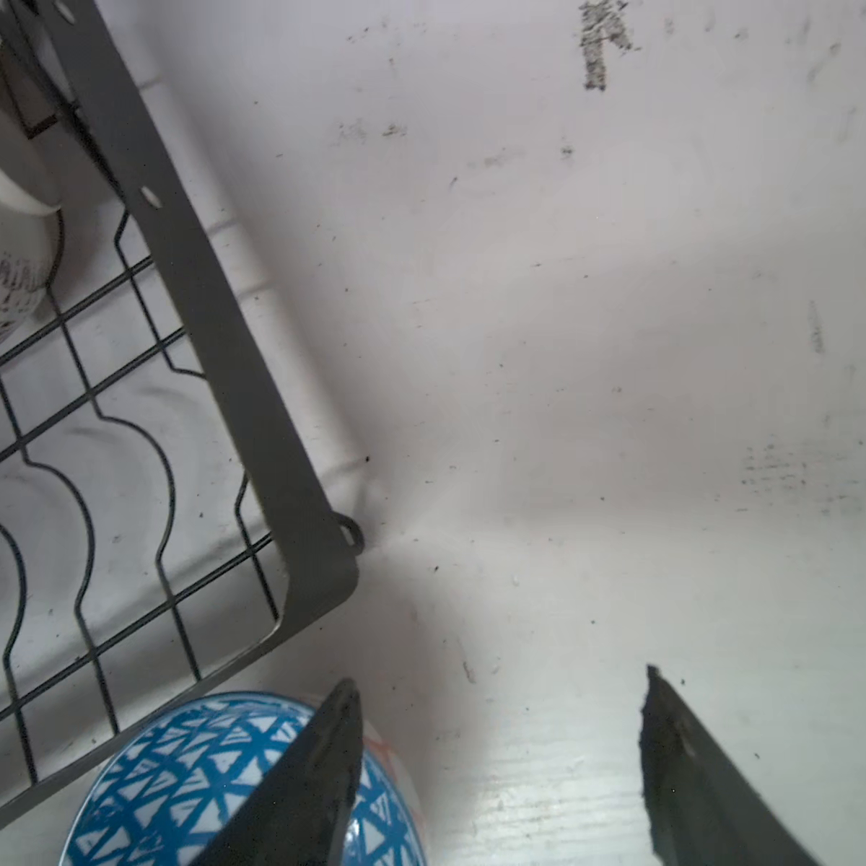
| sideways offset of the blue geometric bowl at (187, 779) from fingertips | Left by 10.1 cm. |
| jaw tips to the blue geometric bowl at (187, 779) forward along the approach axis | 3.2 cm. |
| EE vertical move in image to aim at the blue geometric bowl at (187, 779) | Down. |
